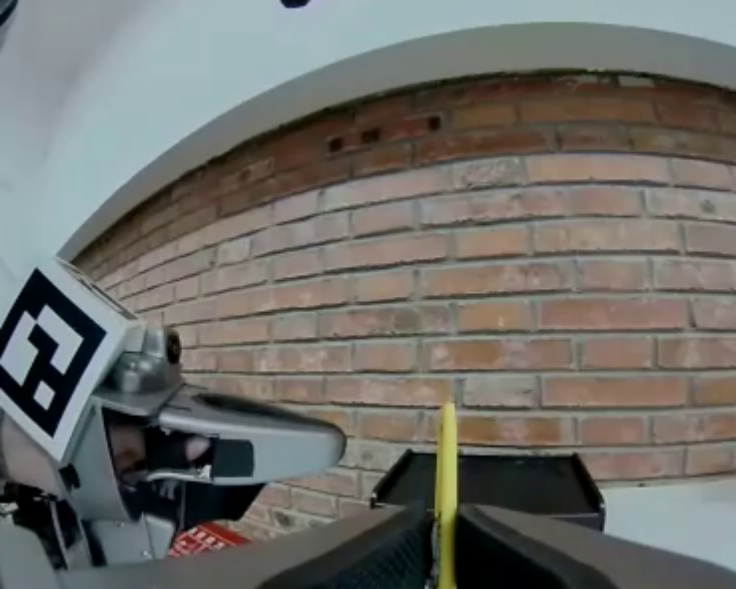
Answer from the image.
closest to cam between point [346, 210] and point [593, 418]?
point [593, 418]
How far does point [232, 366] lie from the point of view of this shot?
66.9 cm
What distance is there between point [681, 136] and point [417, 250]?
51.2 cm
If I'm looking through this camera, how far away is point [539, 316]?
40.0 cm
